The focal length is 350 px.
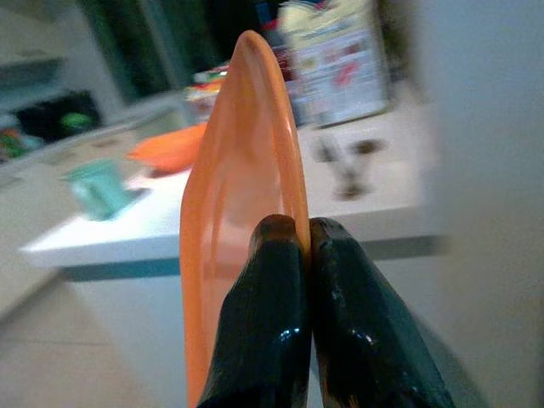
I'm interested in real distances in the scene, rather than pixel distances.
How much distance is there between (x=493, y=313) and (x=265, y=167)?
33.7 cm

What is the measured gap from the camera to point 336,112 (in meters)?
0.626

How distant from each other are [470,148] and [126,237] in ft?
1.315

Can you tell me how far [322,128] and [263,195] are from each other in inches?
20.47

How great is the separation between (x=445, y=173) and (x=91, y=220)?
0.505 m

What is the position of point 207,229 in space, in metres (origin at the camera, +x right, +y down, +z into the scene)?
(-0.042, 0.020, 0.233)

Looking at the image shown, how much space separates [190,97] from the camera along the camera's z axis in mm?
791

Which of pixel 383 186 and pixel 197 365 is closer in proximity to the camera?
pixel 197 365

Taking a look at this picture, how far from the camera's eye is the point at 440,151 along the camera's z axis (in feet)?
0.936

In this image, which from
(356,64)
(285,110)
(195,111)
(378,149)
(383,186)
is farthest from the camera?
(195,111)

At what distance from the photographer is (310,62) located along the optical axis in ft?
1.968

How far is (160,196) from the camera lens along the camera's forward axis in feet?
1.859

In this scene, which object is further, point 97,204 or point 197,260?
point 97,204

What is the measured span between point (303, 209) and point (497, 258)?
1.045ft

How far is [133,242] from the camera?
0.445 metres

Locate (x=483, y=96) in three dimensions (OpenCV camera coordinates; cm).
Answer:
(15.9, -7.8, 25.6)

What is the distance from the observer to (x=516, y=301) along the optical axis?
33.9 cm

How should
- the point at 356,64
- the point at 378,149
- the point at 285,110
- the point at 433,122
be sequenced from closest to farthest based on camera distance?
the point at 285,110, the point at 433,122, the point at 378,149, the point at 356,64

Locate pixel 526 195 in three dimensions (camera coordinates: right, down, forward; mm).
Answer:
(213, -4, 285)

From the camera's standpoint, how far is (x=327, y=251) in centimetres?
7.5

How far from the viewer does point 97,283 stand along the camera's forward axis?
0.519m

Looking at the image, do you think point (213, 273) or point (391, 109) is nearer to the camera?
point (213, 273)

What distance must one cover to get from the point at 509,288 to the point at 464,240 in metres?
0.071
